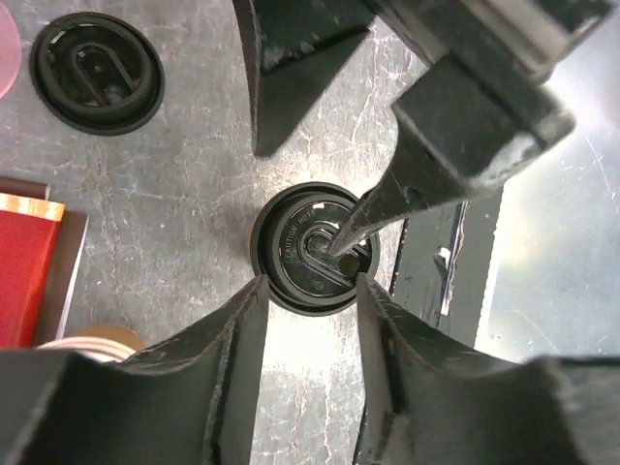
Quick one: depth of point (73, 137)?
28.0 cm.
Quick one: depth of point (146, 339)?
30.0 cm.
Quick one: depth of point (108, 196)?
28.9 cm.
